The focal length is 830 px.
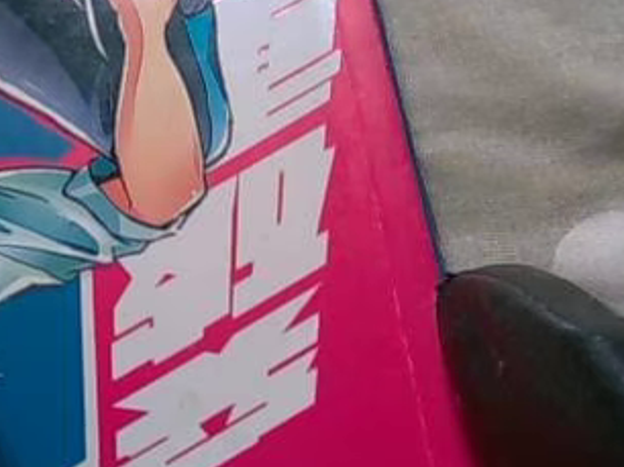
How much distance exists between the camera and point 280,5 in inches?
5.04

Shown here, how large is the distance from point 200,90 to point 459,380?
5.5 cm

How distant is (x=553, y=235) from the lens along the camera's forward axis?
0.374 feet

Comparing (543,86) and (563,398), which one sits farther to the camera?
(543,86)

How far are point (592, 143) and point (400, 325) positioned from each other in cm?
3.8

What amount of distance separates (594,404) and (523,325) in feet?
0.04

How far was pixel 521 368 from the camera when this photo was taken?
0.09 meters

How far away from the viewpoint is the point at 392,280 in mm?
108

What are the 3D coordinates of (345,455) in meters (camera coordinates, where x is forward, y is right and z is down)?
(0.098, 0.004, 0.026)

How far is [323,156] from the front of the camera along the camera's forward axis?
0.12 metres

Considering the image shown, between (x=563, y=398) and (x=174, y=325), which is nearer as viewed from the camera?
(x=563, y=398)

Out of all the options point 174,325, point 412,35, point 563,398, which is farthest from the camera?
point 412,35

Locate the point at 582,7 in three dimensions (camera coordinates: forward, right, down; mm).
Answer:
(127, 39, -33)

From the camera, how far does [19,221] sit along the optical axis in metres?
0.11

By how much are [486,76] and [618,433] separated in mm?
65

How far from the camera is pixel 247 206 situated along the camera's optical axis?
0.11 m

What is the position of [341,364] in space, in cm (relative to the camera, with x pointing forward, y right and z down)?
(10.2, 0.3, 1.6)

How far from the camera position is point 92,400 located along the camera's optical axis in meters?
0.10

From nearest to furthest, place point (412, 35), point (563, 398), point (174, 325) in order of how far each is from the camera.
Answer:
1. point (563, 398)
2. point (174, 325)
3. point (412, 35)

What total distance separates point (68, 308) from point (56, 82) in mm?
38

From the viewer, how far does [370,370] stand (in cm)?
10.2

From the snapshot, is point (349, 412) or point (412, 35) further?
point (412, 35)
